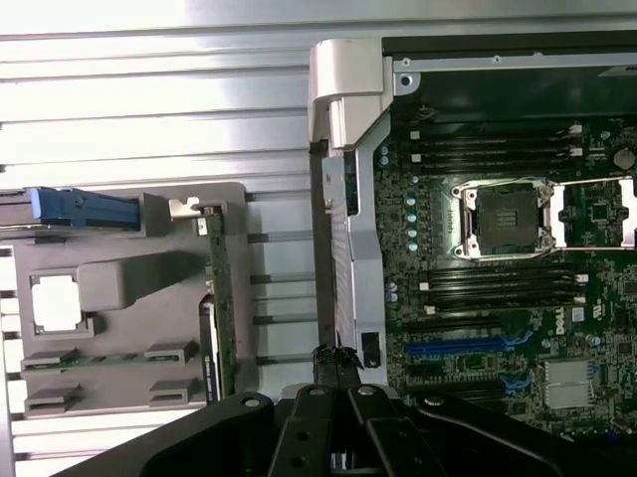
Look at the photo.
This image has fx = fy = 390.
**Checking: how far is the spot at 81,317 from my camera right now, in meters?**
0.352 meters.

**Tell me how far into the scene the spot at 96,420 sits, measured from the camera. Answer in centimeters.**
37.7 centimeters.

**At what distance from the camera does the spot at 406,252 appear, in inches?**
14.2 inches.

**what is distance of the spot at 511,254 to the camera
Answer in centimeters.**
36.3 centimeters.

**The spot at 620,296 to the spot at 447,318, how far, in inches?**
6.7 inches.

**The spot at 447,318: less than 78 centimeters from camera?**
Yes.

